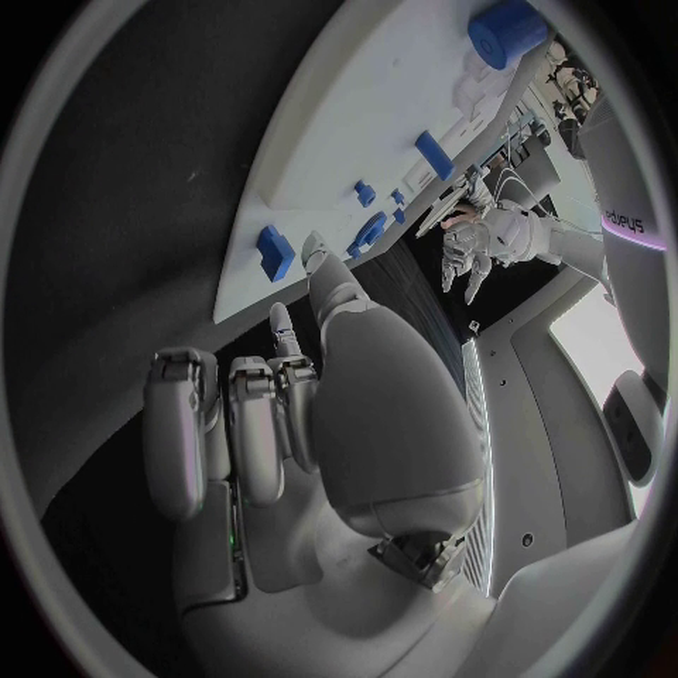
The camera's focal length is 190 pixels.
What's the distance between the spot at pixel (346, 181) and the small blue block at (276, 253)?
About 6.5 cm.
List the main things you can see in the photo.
robot hands, blue parts, white tabletop, robot body
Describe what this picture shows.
A grey robot hand reaches toward a white surface scattered with blue parts, with another robotic hand and part of the robot's body at the right.
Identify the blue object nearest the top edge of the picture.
It is a thick blue cylinder with a small hole in its end.
